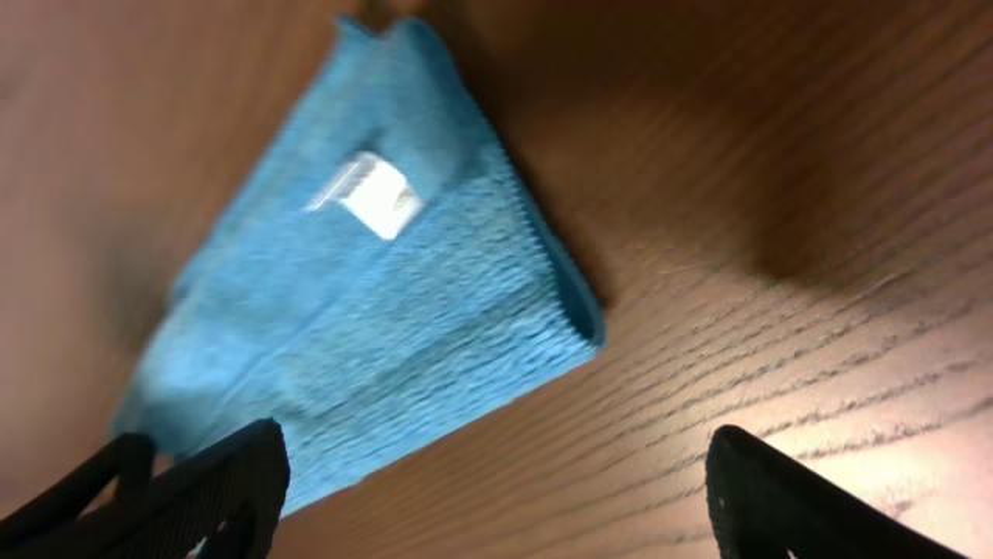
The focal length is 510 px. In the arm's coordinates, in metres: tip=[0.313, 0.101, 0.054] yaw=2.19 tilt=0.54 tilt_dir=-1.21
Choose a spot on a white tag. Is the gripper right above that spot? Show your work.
White tag: at (377, 194)
Spot straight below the gripper: (597, 346)
Gap right in the picture ≈ -0.071 m
Gap up in the picture ≈ 0.040 m
Picture right, in the arm's axes = (cos(yaw), sin(yaw)) = (cos(2.19), sin(2.19)) = (-0.580, 0.814)
Picture up, in the arm's axes = (-sin(yaw), cos(yaw)) = (-0.814, -0.580)
Move = gap right * picture right + gap up * picture up = -0.071 * (-0.580, 0.814) + 0.040 * (-0.814, -0.580) = (0.009, -0.081) m
Target = tip + move = (0.313, 0.101) + (0.009, -0.081) = (0.322, 0.020) m
Length of the move = sqrt(0.009^2 + (-0.081)^2) = 0.081 m
Lined up (within 0.02 m)? 0.081 >= 0.02, so no
